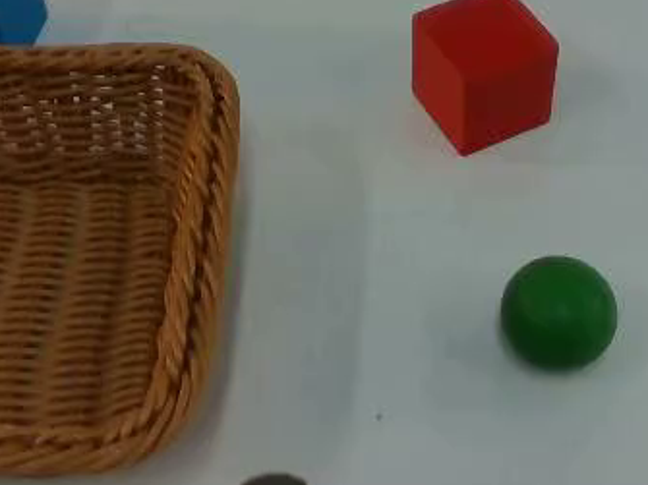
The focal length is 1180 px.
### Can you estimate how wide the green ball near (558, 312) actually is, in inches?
Approximately 1.7 in.

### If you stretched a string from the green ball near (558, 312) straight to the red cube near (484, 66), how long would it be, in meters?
roughly 0.124 m

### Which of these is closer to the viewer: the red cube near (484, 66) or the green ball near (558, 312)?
The green ball is closer.

